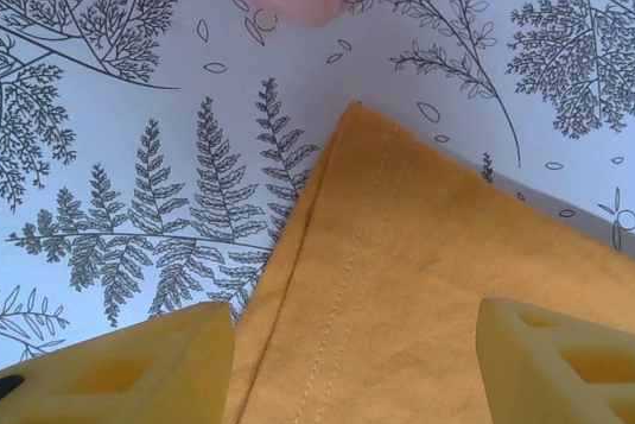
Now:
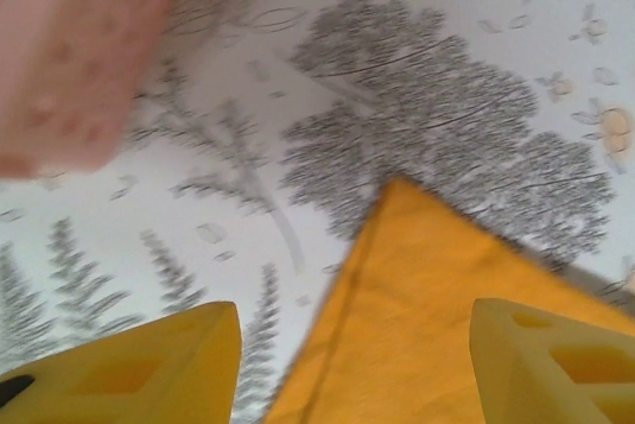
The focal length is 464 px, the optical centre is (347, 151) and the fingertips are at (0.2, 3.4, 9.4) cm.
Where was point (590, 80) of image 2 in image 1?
out of view
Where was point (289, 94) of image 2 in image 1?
out of view
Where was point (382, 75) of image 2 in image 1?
out of view
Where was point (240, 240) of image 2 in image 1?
[460, 123]
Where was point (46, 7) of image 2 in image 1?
out of view
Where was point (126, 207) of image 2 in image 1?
[341, 72]
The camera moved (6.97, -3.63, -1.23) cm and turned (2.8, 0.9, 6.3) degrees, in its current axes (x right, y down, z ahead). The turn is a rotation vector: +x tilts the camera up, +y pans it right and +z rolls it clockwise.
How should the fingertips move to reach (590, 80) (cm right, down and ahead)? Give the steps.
Match in image 1: out of view, so can't triangulate
Depth by eye ≈ 17.5 cm
Right of the camera = (x − centre x) × depth ÷ focal length = (590 − 347) × 17.5 ÷ 464 = 9.2 cm
Down from the camera = (y − centre y) × depth ÷ focal length = (80 − 151) × 17.5 ÷ 464 = -2.7 cm
From the fingertips = (right, down, depth) − fingertips = (9.2, -2.7, 17.5) − (0.2, 3.4, 9.4) = (9.0, -6.1, 8.1) cm
If I closed now, would that point be between the fingertips? no
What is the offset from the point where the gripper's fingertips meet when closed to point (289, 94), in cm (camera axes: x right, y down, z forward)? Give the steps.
Match in image 1: out of view, so can't triangulate
Depth by eye ≈ 16.7 cm
Right of the camera = (x − centre x) × depth ÷ focal length = (289 − 347) × 16.7 ÷ 464 = -2.1 cm
Down from the camera = (y − centre y) × depth ÷ focal length = (94 − 151) × 16.7 ÷ 464 = -2.1 cm
From the fingertips = (right, down, depth) − fingertips = (-2.1, -2.1, 16.7) − (0.2, 3.4, 9.4) = (-2.3, -5.5, 7.3) cm
If I closed now, would that point be between the fingertips? no
